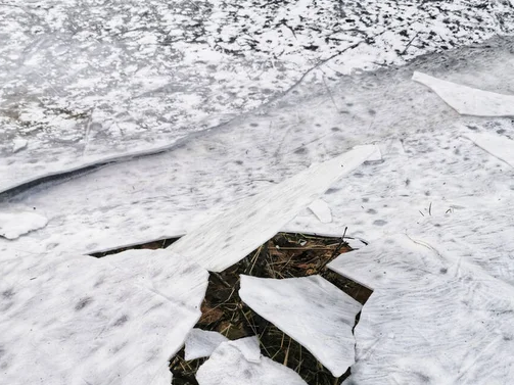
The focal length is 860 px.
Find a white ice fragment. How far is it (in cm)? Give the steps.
Pixel: (263, 214)
Edge pixels: (189, 257), (373, 149)
Apparent size = √((373 - 189)² + (257 - 149)²) = 213 px
Physical size ≈ 42.0 cm
Distance from the camera = focal length × physical size / apparent size = 860 × 42.0 / 213 = 169.6 cm
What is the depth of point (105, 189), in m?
1.956
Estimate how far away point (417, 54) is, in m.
2.448
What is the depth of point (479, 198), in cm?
185.3
